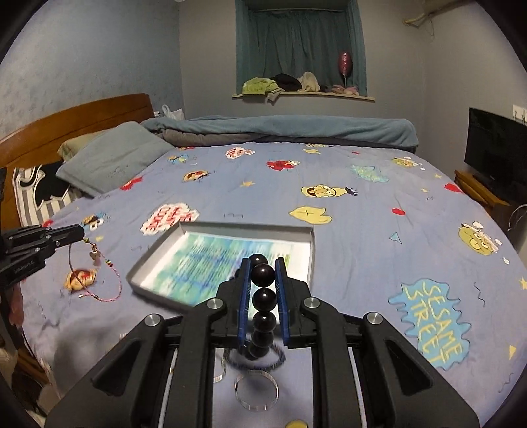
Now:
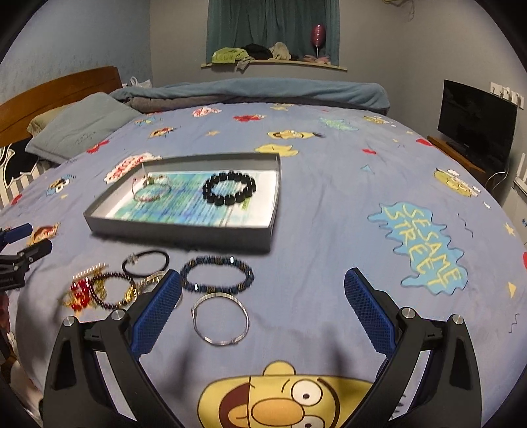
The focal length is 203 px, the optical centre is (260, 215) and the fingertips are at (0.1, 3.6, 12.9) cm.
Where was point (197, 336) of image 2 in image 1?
[239, 403]
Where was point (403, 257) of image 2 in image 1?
[412, 339]
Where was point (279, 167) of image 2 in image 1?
[312, 241]
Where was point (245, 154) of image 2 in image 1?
[281, 226]
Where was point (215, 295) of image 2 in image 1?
[253, 373]
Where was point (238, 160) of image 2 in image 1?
[273, 231]
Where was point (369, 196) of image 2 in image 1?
[393, 272]
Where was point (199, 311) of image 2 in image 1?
[240, 384]
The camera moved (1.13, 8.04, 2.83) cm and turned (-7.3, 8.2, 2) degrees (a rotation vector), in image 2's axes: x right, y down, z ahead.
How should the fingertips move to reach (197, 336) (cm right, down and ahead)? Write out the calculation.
Match in image 1: (239, 403)
Lens distortion: too large to triangulate
Estimated depth ≈ 13.7 cm
Right of the camera ≈ -5.1 cm
Down from the camera ≈ 9.8 cm
Offset = (right, down, depth) − fingertips = (-5.1, 9.8, 13.7) − (0.1, 3.6, 12.9) = (-5.2, 6.2, 0.8) cm
Between the fingers? no
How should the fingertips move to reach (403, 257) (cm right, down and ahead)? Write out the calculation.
Match in image 1: (412, 339)
Lens distortion: too large to triangulate
Estimated depth ≈ 18.7 cm
Right of the camera ≈ 16.3 cm
Down from the camera ≈ 4.8 cm
Offset = (right, down, depth) − fingertips = (16.3, 4.8, 18.7) − (0.1, 3.6, 12.9) = (16.2, 1.2, 5.8) cm
Between the fingers? no
